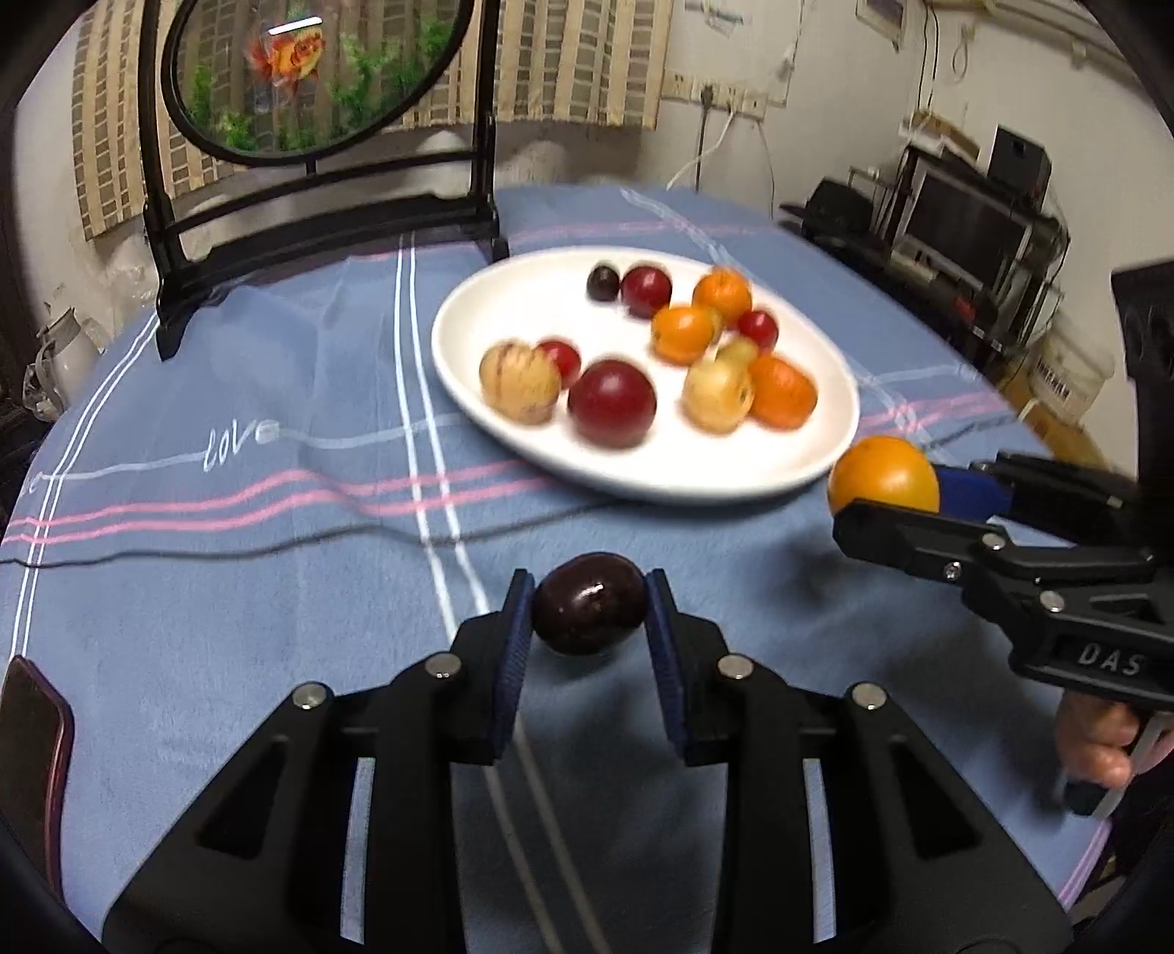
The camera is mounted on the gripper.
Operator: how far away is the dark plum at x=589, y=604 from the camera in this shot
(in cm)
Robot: 10 cm
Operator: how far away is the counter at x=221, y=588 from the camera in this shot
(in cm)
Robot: 15 cm
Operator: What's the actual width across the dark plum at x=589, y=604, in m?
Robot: 0.03 m
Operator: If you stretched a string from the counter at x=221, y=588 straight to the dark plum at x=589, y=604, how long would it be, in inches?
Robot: 7 in
